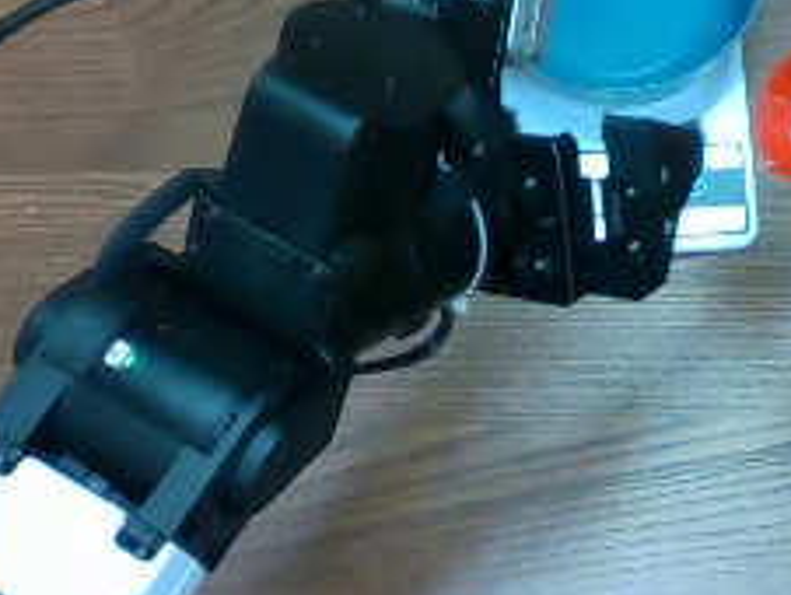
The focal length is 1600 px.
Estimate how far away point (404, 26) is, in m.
0.494
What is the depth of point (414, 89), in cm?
46.7
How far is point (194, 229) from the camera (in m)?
0.486
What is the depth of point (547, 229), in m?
0.575
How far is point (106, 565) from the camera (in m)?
0.427
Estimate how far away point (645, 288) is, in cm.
58.5
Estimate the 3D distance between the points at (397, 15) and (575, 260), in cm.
12.3
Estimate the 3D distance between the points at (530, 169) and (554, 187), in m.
0.012
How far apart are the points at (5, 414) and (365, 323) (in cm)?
12.0
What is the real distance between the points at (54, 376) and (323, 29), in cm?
12.6
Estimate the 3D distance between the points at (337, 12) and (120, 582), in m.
0.178
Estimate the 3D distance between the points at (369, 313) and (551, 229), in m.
0.084
